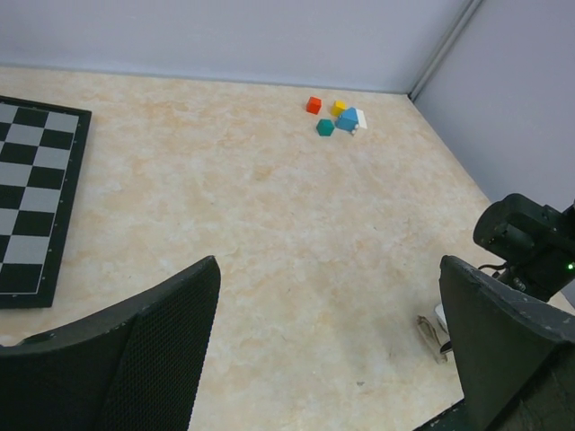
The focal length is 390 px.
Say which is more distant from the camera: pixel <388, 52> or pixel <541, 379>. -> Pixel <388, 52>
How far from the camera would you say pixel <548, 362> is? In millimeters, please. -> Approximately 70 millimetres
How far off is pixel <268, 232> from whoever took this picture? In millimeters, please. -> Approximately 607 millimetres
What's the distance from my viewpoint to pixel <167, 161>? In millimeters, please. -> Approximately 630 millimetres
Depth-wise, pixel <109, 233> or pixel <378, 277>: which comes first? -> Pixel <109, 233>
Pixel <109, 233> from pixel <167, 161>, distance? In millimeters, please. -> Approximately 159 millimetres
